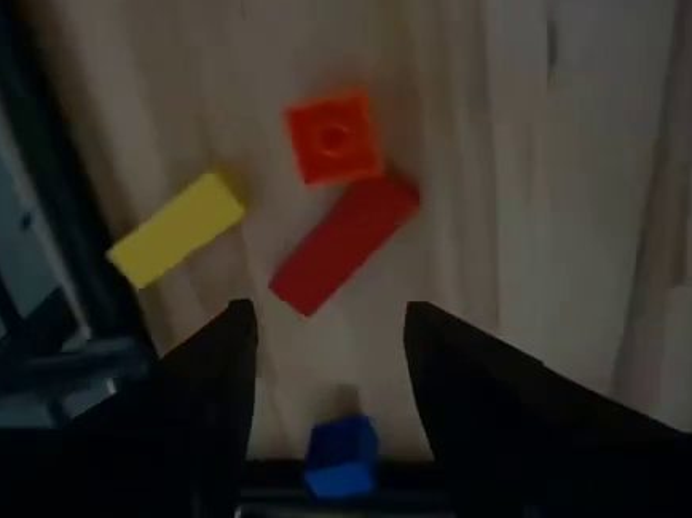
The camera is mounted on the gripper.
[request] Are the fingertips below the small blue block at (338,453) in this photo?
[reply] No.
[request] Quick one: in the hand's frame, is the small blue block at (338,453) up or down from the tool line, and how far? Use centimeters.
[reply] Down: 13.8 cm.
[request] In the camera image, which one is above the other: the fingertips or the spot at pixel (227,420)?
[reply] The fingertips.
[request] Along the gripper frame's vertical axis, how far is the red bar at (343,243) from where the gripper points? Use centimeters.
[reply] Down: 2.1 cm.
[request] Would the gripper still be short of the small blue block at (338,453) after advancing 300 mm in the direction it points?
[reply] No.
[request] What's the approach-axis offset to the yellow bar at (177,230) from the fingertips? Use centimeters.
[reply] Approx. 12.0 cm.
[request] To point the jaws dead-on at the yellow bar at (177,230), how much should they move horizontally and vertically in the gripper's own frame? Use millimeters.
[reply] Left: 63 mm, then down: 21 mm.
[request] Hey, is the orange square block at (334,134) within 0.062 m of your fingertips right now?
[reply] No.
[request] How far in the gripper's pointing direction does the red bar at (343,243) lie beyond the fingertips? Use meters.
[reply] Approx. 0.105 m.
